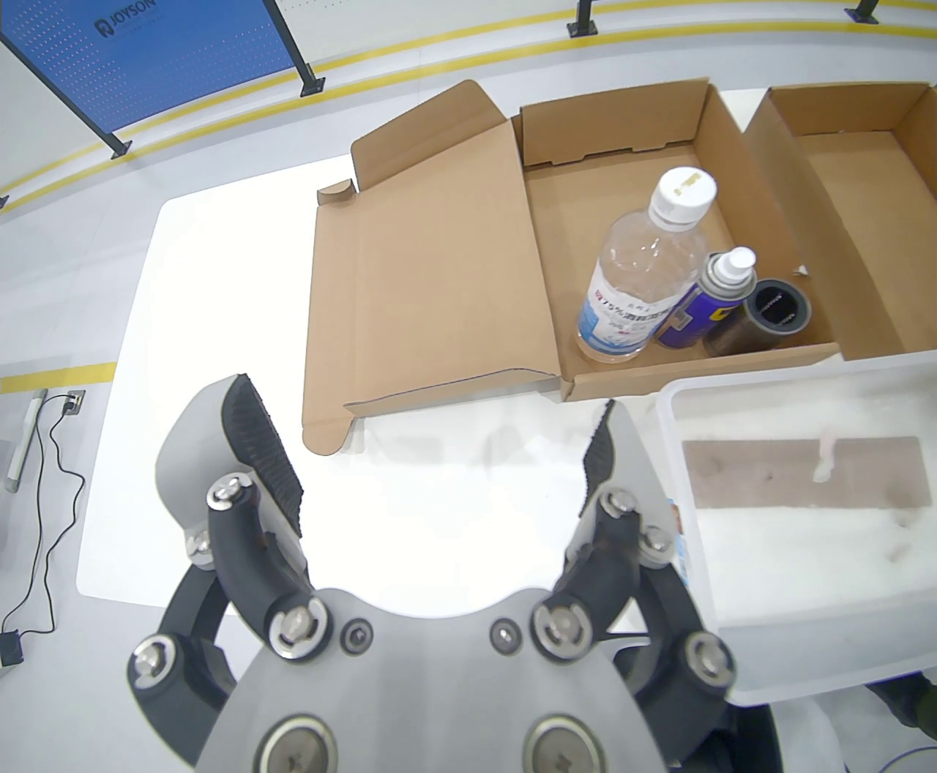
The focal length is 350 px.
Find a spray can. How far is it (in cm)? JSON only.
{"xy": [727, 280], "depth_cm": 24.4}
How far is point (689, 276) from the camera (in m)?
0.22
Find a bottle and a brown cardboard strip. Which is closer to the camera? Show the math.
Bottle: pixel (652, 256), depth: about 21.4 cm
Brown cardboard strip: pixel (743, 476), depth: about 29.5 cm
Depths: 21.4 < 29.5
Answer: bottle
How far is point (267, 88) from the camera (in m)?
1.97
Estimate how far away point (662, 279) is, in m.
0.22
